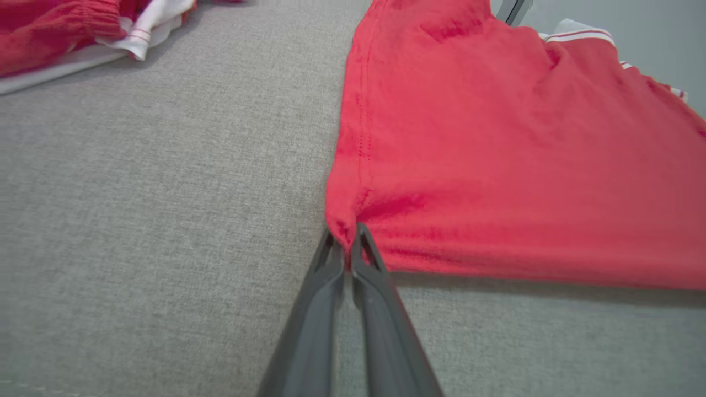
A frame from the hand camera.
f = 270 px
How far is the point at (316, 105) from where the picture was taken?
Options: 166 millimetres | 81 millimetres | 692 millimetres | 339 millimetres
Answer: 166 millimetres
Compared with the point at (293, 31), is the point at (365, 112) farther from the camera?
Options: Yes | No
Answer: No
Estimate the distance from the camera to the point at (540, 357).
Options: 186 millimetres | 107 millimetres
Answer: 107 millimetres
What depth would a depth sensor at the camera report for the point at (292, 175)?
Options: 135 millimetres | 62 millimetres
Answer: 135 millimetres
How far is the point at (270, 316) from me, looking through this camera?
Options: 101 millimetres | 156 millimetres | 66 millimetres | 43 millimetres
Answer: 101 millimetres
